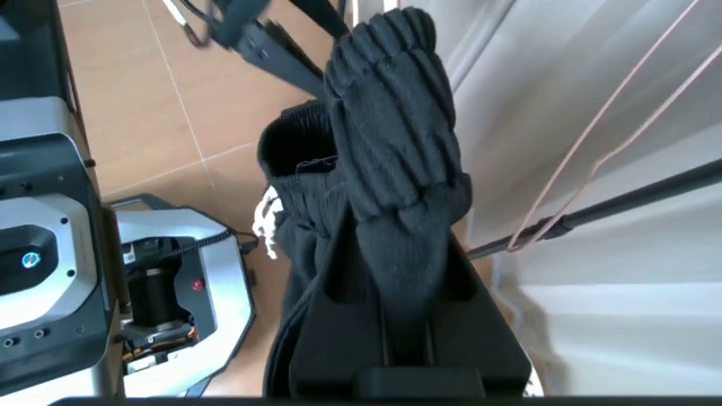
**Question:** Would the spot at <43, 85> be more than 90 cm from the camera in this shot? Return JSON.
**Answer:** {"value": false}

**Question:** I want to know how far the spot at <575, 213> is from the camera. Report lengths in centimeters. Return JSON.
**Answer:** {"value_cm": 51.3}

**Question:** What's the range from the camera to the spot at <628, 168> (centimeters)? Return JSON.
**Answer:** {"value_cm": 67.5}

**Question:** Where along the depth axis is the spot at <544, 363>, counting from the camera (centimeters)? Return JSON.
**Answer:** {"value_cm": 129.7}

**Question:** Given 200 cm, is the spot at <169, 122> nearer the camera than that? Return JSON.
**Answer:** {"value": true}

**Question:** Give me the direct distance from the spot at <553, 317> to the spot at <575, 213>. Report lengths in centimeters. Return JSON.
**Answer:** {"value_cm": 86.7}

**Question:** i need the depth for the spot at <553, 317>
Report lengths in centimeters. Return JSON.
**Answer:** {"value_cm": 121.9}

